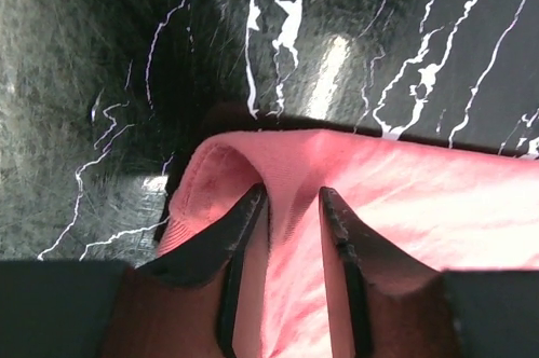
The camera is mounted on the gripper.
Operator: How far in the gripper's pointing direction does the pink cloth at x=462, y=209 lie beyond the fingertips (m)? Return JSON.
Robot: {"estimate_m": 0.029}
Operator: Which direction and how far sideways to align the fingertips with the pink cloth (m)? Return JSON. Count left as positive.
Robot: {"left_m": -0.083}
